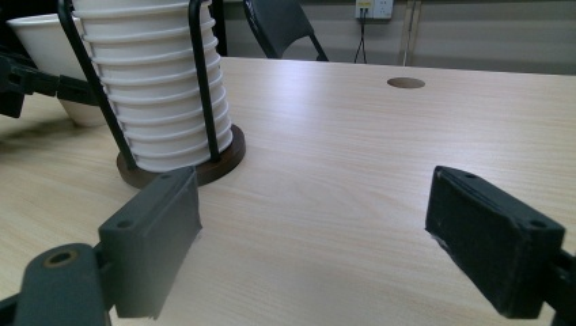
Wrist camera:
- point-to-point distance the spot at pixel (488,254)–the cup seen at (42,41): 14.1 in
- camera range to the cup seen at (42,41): 10.5 in
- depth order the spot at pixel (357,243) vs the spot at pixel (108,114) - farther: the spot at pixel (108,114)
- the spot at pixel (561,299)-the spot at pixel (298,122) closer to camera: the spot at pixel (561,299)
